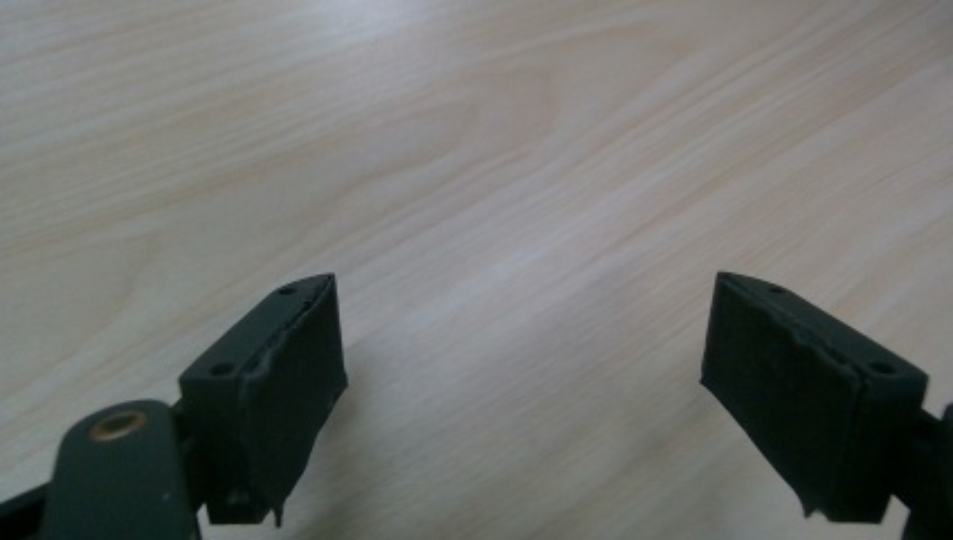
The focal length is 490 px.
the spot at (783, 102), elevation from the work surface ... 0.000 m
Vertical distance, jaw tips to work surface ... 0.015 m
